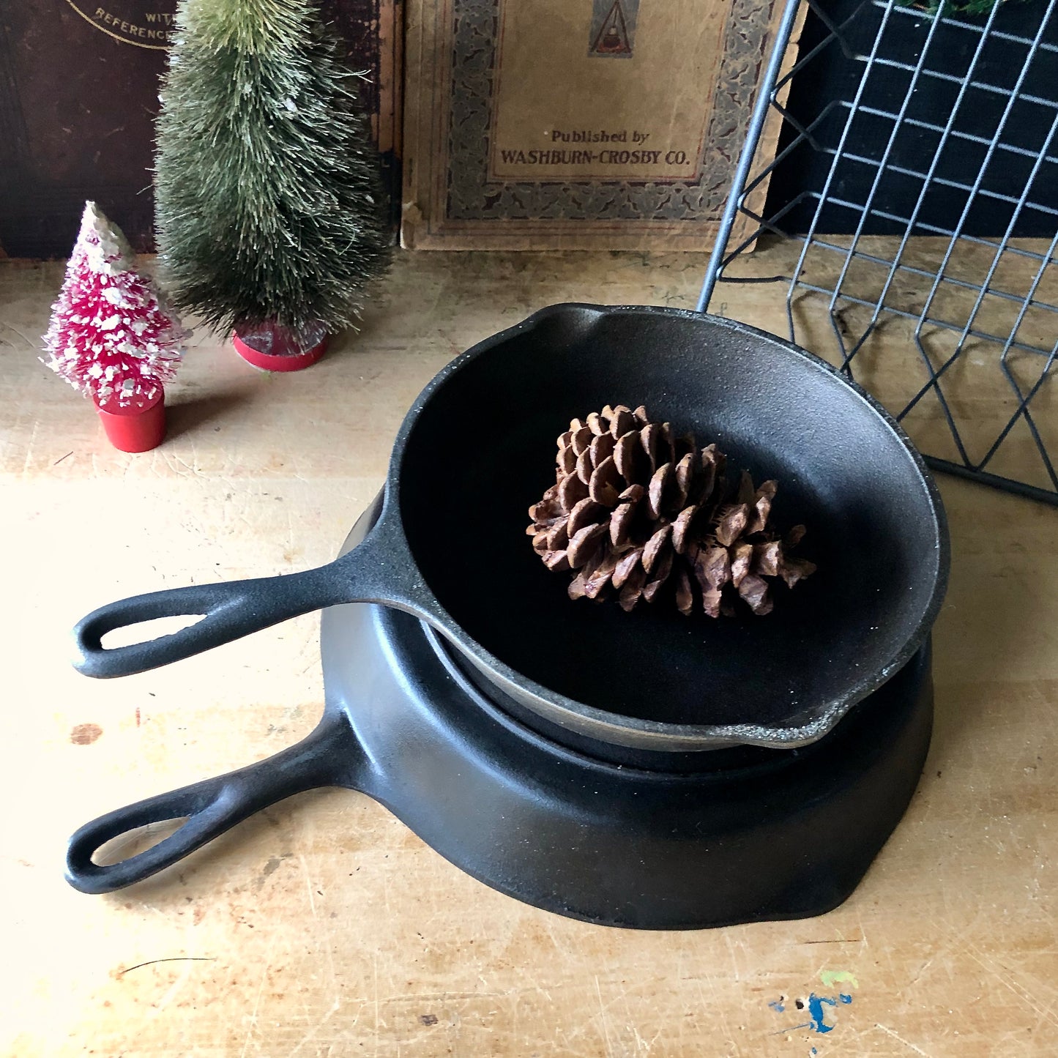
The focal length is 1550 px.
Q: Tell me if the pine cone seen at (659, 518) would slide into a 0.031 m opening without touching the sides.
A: no
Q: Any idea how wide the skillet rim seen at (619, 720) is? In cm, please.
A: 19.6 cm
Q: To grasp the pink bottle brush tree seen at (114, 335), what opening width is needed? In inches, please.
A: 2.4 in
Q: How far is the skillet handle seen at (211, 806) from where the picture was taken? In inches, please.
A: 24.0 in
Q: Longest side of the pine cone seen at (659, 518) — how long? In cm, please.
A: 10.7 cm
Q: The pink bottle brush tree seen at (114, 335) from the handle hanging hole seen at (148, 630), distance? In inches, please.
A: 5.4 in
